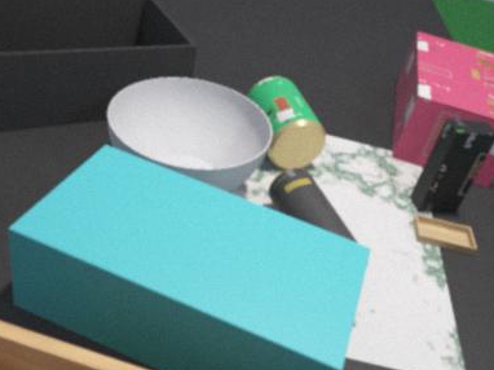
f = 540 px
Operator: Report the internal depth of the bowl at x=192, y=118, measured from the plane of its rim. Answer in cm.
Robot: About 8.1 centimetres
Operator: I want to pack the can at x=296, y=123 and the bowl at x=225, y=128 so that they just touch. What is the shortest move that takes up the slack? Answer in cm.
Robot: About 2.4 centimetres
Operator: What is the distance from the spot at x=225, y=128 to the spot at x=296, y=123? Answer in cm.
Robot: About 8.6 centimetres
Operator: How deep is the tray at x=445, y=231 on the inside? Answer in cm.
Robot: About 0.8 centimetres
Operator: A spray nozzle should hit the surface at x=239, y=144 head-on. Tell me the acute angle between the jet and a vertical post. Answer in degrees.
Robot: About 59 deg
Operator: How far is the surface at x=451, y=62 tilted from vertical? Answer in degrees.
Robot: About 90 deg
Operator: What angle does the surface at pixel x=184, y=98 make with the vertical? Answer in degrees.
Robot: About 16 deg
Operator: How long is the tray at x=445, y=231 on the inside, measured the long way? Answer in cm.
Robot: About 6.4 centimetres
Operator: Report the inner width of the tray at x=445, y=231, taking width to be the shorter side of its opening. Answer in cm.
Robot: About 3.3 centimetres
